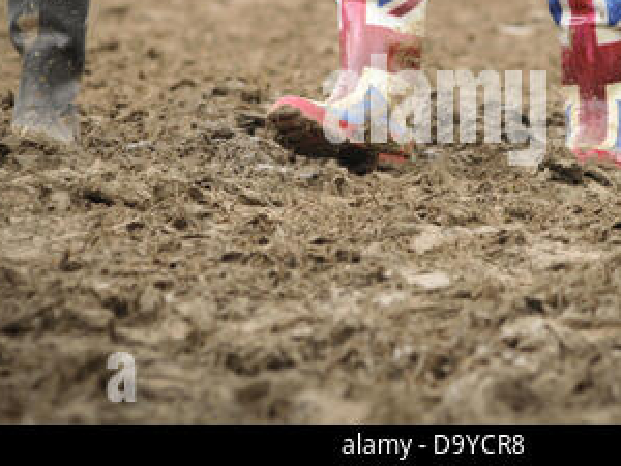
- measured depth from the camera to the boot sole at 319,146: 193 cm
